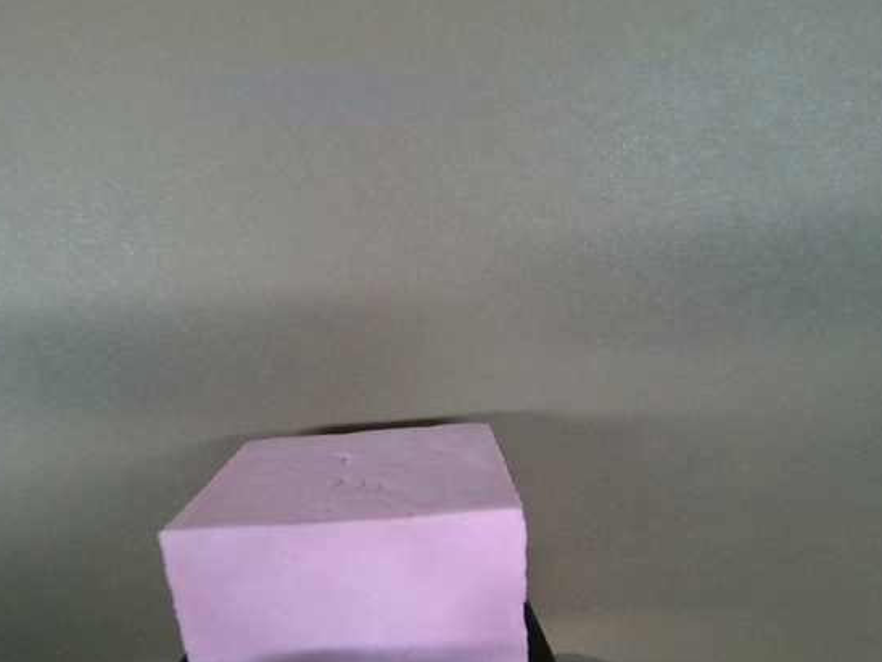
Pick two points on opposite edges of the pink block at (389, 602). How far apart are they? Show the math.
Real span ~ 6.2 cm
Opposite edges: (177, 619), (526, 592)
Span in the image = sqrt((526 - 177)**2 + (619 - 592)**2) = 350 px
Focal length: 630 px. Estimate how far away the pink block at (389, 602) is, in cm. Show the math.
Depth = focal length * real span / span in the image = 630 * 6.2 / 350 = 11.2 cm
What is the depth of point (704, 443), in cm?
17.8
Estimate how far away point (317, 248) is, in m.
0.169
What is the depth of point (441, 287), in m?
0.171
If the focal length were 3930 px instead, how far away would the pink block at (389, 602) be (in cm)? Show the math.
Depth = focal length * real span / span in the image = 3930 * 6.2 / 350 = 69.6 cm
